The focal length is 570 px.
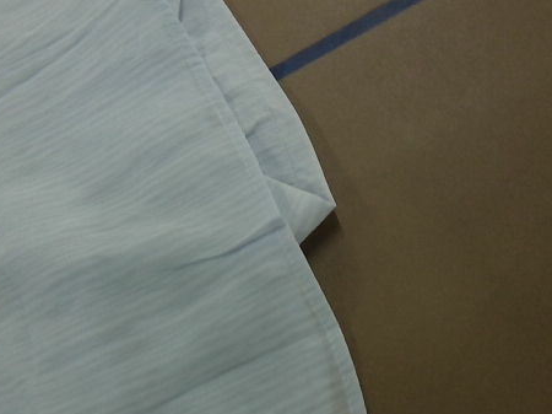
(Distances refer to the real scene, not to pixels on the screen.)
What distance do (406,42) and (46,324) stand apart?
0.24 m

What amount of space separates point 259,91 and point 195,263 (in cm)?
10.0

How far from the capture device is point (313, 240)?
284 millimetres

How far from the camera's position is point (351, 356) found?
261mm

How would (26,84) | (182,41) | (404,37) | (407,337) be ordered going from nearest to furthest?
1. (407,337)
2. (404,37)
3. (182,41)
4. (26,84)

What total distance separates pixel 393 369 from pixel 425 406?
0.02 metres

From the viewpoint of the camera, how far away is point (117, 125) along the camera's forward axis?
0.33 metres

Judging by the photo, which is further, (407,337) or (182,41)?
(182,41)

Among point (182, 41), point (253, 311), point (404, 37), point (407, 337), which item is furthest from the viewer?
point (182, 41)

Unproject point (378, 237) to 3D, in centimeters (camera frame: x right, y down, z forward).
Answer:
(5.0, 1.5, 27.5)

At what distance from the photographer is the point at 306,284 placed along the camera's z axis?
10.68 inches

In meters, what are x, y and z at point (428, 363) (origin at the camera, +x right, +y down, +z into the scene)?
(0.068, 0.070, 0.251)

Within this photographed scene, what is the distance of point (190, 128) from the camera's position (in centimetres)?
31.9

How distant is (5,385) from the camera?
0.30 metres

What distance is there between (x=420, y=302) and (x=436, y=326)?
1.3 centimetres

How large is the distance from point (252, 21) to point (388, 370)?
0.687 feet

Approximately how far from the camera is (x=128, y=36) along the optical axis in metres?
0.36

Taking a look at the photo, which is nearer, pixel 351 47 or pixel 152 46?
pixel 351 47

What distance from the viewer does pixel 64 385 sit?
0.961 ft

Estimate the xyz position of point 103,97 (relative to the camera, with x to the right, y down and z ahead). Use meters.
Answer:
(-0.104, -0.066, 0.346)

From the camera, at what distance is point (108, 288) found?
30.3 centimetres

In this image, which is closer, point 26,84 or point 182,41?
point 182,41

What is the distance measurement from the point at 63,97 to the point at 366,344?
238mm
